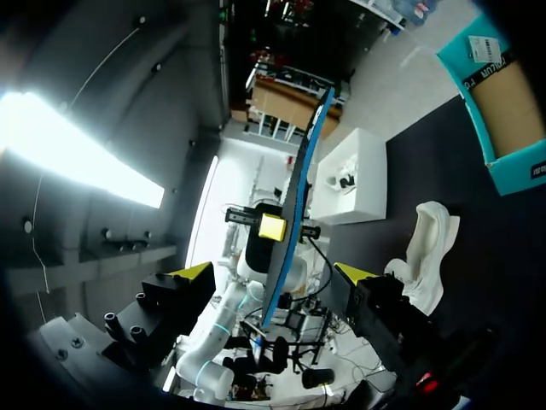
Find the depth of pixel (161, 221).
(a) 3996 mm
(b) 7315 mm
(a)

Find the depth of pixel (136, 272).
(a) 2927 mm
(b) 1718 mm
(a)

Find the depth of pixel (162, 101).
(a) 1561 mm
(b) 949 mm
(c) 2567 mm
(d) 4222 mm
(c)

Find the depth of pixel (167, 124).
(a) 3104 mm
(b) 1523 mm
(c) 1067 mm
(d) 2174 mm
(a)

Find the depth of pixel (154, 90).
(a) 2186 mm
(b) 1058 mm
(a)

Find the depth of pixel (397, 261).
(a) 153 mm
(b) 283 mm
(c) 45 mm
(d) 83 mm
(b)

